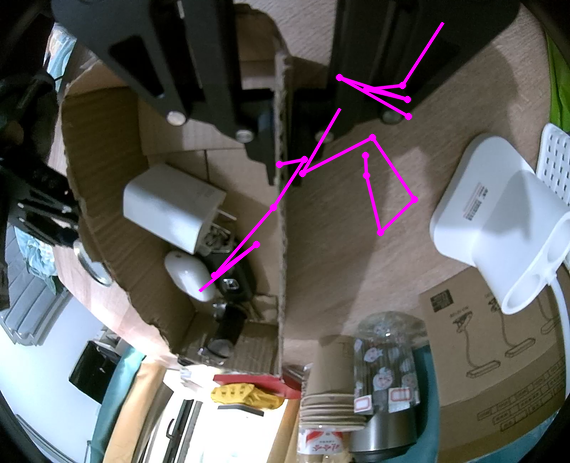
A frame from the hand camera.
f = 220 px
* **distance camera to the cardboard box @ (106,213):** 11.0 centimetres
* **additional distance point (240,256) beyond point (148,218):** 5.6 centimetres
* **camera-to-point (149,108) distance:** 11.3 centimetres
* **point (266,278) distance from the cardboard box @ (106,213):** 14.3 centimetres
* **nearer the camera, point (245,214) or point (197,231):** point (197,231)
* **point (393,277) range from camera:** 17.7 centimetres
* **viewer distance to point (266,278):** 19.3 centimetres
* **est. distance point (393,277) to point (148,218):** 19.6 centimetres
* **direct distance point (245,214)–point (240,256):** 3.4 centimetres
